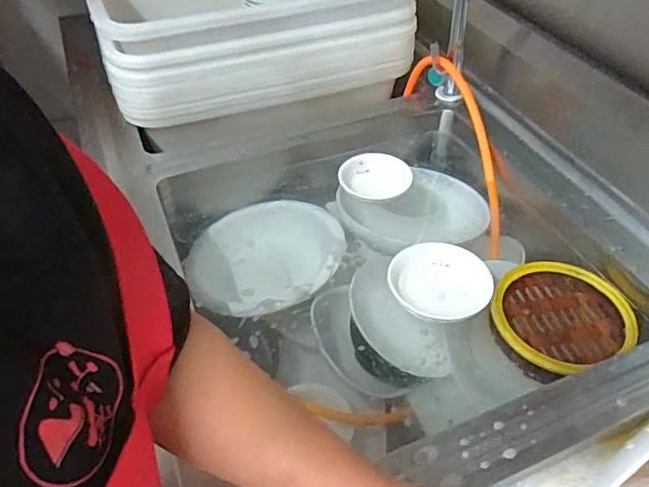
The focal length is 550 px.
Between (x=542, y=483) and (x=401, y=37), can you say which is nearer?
(x=542, y=483)

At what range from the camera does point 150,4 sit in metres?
1.08

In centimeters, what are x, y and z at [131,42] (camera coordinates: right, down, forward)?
(-28.3, -29.5, 82.0)

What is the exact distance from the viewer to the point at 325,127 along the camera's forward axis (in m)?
0.90

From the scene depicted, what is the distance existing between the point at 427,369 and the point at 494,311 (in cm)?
11.8

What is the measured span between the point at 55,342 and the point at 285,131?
27.34 inches

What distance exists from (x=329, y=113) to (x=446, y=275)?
37.3 cm

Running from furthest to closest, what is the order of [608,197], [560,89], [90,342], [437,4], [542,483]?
[437,4]
[560,89]
[608,197]
[542,483]
[90,342]

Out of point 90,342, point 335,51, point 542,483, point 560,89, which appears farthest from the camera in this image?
point 335,51

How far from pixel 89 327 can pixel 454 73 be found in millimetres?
781

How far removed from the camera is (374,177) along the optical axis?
874 millimetres

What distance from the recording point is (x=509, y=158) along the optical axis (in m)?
0.85

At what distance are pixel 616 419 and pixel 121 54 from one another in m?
0.80

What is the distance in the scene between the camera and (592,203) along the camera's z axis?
2.452ft

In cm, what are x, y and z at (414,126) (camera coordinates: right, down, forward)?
(15.3, -19.7, 93.2)

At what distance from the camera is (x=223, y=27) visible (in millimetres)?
819

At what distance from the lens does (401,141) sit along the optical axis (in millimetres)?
926

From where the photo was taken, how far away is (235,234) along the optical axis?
793 mm

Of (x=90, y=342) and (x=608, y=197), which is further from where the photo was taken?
(x=608, y=197)

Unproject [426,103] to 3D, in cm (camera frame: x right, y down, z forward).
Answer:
(17.6, -24.0, 94.4)

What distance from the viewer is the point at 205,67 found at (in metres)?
0.85

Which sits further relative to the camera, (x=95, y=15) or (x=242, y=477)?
(x=95, y=15)

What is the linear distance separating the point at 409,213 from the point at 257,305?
29.1 cm
